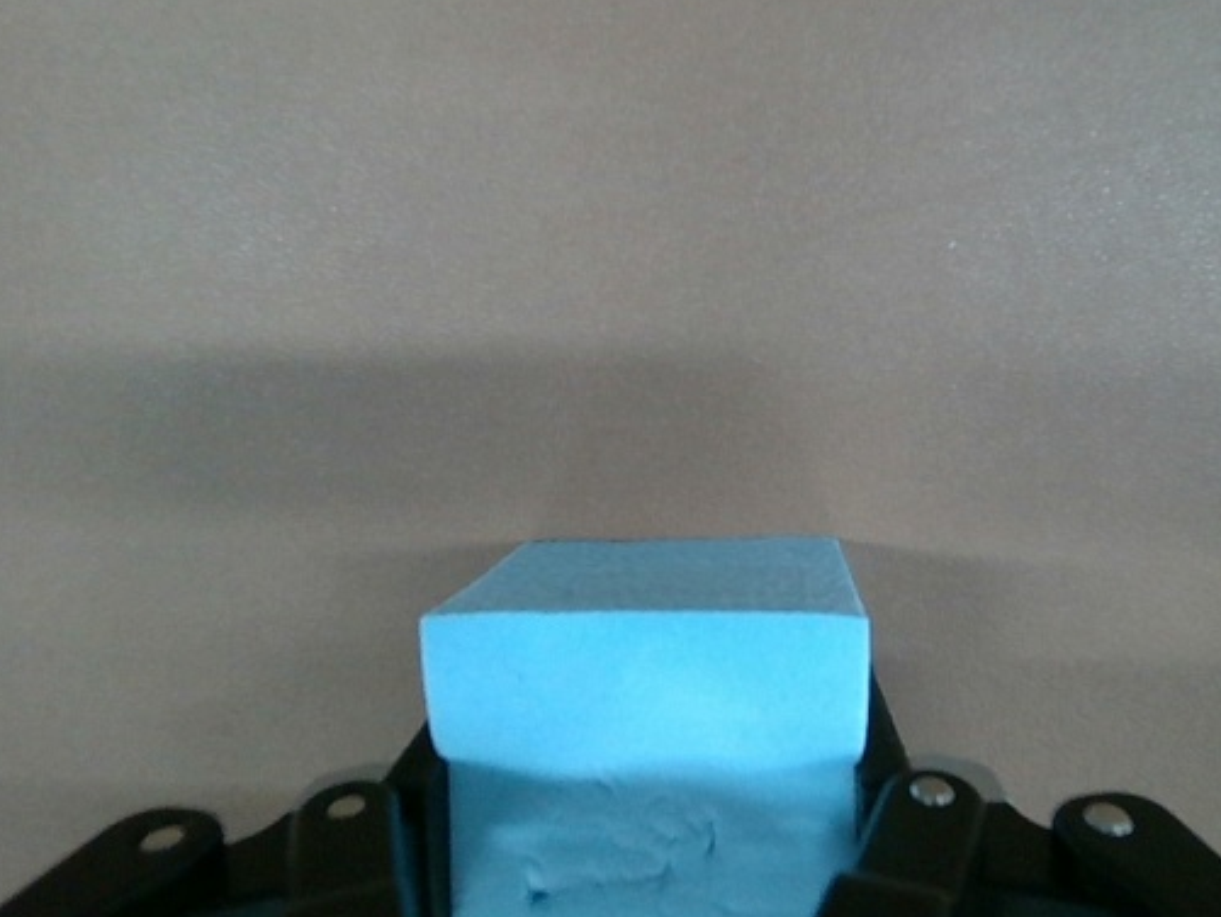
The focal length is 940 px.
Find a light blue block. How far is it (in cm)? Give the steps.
Pixel: (650, 709)
Opposite edges: (434, 739), (864, 739)
Apparent size = 864 − 434 = 430 px
Real size ≈ 5.7 cm
Depth = focal length × real size / apparent size = 940 × 5.7 / 430 = 12.5 cm
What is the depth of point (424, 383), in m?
0.18
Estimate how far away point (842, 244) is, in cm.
17.5
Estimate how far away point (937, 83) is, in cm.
17.3
